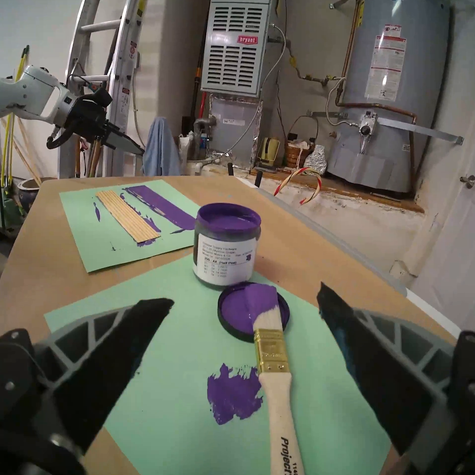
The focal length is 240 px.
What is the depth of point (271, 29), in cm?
120.7
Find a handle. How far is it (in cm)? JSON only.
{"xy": [287, 468], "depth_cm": 12.0}
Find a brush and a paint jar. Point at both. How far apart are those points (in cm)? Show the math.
Brush: at (262, 305), depth ≈ 22.5 cm
Paint jar: at (225, 257), depth ≈ 24.5 cm
Gap in the image plane ≈ 5.7 cm
Depth gap = 24.5 - 22.5 = 2.0 cm
Total distance = √(gap in the image plane² + depth gap²) = √(5.7² + 2.0²) = 6.0 cm
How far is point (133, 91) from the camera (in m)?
1.442
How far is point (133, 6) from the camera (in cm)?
98.3
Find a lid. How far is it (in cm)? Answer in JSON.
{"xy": [232, 302], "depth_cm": 24.7}
